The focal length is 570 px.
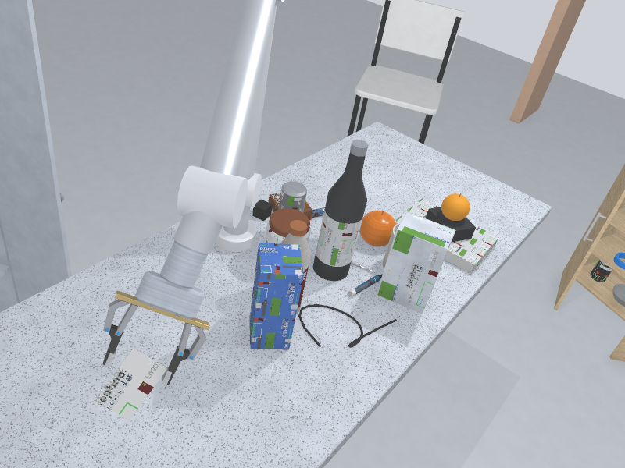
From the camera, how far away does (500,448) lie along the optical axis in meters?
1.93

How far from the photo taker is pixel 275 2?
0.94m

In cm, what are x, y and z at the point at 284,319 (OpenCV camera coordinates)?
(-4.7, 14.4, 95.9)

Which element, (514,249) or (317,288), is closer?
(317,288)

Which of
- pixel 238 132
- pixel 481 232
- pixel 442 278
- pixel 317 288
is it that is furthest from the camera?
pixel 481 232

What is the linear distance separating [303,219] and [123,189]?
72.03 inches

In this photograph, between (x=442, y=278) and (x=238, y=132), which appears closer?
(x=238, y=132)

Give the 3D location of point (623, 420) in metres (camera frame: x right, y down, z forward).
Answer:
(1.145, 0.690, 2.102)

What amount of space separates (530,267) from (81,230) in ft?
6.80

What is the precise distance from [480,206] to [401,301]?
47.5 centimetres

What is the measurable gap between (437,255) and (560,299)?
169.7 centimetres

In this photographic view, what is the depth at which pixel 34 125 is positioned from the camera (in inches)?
58.03

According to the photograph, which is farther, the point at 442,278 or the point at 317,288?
the point at 442,278

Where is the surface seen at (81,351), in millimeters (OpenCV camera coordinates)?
(-381, 194, 941)

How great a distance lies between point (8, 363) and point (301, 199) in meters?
0.60

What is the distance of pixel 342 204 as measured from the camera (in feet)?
3.46

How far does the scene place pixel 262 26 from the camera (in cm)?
85.7

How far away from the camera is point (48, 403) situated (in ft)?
2.82

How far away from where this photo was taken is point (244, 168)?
3.570 ft

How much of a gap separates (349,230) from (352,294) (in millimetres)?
135

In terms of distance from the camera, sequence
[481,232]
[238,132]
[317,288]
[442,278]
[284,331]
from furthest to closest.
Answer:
[481,232] > [442,278] > [317,288] > [284,331] > [238,132]

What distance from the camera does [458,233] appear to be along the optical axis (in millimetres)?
1279

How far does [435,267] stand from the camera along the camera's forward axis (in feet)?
3.48
